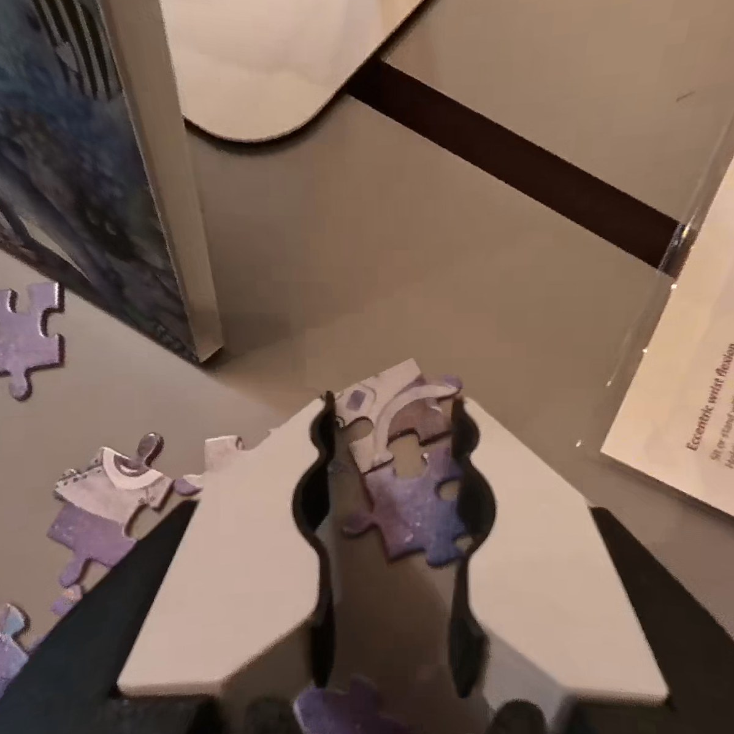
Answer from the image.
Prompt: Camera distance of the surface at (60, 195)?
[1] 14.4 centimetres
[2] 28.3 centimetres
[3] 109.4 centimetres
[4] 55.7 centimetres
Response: 1

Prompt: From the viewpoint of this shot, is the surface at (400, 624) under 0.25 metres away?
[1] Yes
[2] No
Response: 1

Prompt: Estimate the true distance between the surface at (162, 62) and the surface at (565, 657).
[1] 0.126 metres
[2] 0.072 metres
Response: 1

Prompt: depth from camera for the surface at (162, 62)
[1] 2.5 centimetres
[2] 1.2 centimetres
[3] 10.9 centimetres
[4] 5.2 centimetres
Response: 3

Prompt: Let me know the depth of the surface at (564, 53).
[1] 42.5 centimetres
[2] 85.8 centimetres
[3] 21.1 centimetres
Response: 3

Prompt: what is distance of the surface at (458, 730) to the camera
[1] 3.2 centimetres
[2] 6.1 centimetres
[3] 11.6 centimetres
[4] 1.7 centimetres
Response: 3

